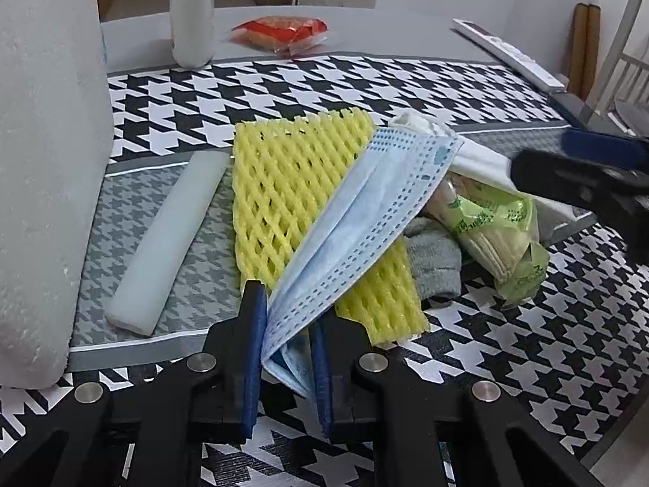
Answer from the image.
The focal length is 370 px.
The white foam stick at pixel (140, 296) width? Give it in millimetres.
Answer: 21 millimetres
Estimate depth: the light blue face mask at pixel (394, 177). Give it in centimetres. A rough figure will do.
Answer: 11 centimetres
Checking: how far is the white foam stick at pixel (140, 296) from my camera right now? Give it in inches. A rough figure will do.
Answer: 5 inches
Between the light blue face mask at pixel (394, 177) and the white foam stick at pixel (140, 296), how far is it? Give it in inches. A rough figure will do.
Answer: 4 inches
